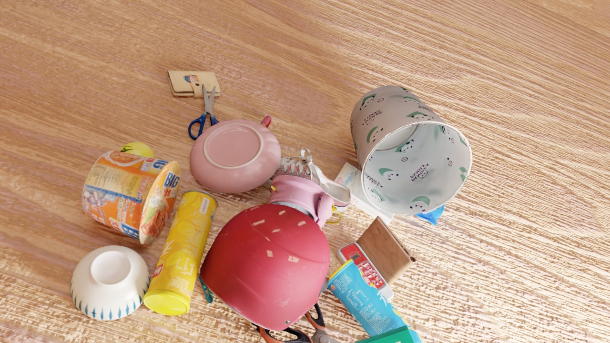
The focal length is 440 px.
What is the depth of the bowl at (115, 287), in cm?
68.0
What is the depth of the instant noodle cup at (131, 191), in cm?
74.6
